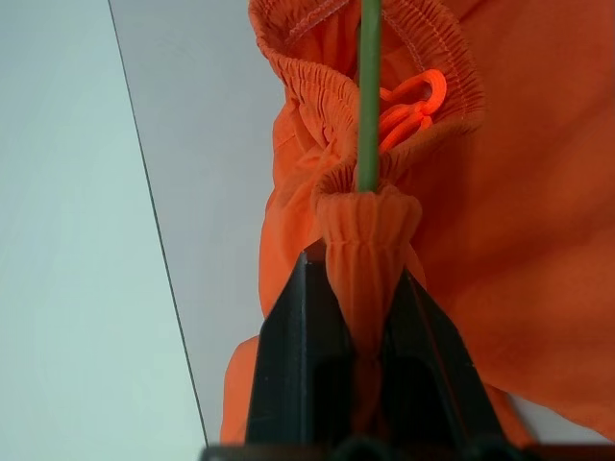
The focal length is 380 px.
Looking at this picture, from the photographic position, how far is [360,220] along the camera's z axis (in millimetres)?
62

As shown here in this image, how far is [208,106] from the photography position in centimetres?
31.9

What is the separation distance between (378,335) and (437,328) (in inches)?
0.40

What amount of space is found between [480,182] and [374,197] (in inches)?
5.96

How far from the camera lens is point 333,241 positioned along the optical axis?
0.066 metres

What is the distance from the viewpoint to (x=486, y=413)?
2.24 inches

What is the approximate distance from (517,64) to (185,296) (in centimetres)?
27.6

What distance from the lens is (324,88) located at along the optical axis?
0.111 m

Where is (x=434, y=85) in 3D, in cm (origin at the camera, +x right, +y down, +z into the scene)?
(3.8, -4.3, 11.2)

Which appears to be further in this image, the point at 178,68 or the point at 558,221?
the point at 178,68

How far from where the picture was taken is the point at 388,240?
0.064 m

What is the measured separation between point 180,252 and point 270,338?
27.9 centimetres

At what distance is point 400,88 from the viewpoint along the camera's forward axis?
0.122 meters

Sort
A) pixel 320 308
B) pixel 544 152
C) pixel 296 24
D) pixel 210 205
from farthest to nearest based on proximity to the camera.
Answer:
pixel 210 205 → pixel 544 152 → pixel 296 24 → pixel 320 308

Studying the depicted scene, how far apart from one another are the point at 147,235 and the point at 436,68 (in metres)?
0.307

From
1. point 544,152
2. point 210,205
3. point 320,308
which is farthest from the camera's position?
point 210,205

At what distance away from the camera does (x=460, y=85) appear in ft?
0.373

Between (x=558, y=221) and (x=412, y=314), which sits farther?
(x=558, y=221)

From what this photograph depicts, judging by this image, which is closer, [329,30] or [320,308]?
[320,308]

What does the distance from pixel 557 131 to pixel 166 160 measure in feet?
0.971

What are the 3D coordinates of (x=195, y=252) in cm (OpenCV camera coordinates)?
(-9.2, 1.7, 31.2)

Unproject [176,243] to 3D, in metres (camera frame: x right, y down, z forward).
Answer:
(-0.112, 0.010, 0.326)

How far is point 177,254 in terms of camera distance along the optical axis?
0.324 meters
